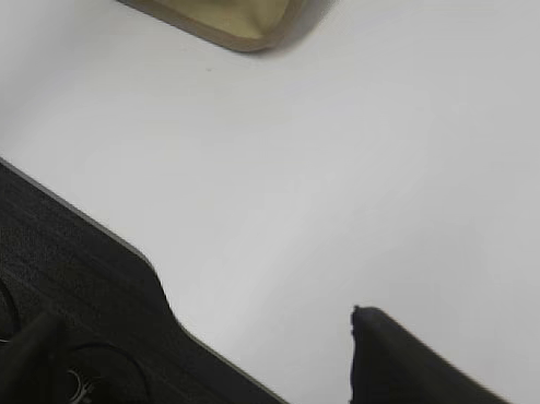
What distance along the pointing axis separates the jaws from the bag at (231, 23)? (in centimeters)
30.6 centimeters from the fingertips.

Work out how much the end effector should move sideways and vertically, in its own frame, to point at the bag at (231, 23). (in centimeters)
Move 2.0 centimeters right and 5.7 centimeters up.

